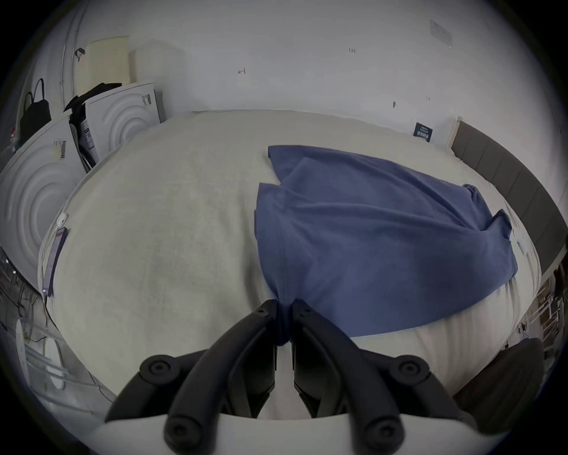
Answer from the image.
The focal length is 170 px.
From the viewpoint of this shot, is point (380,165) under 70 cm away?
yes

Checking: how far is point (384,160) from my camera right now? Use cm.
I'd say 30.5 cm.

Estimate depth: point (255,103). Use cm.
Estimated at 85.8 cm.

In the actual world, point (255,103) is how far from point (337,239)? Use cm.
~107.8 cm

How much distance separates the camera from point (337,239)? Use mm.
That's 171 mm.

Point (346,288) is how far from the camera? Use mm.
Its depth is about 139 mm.

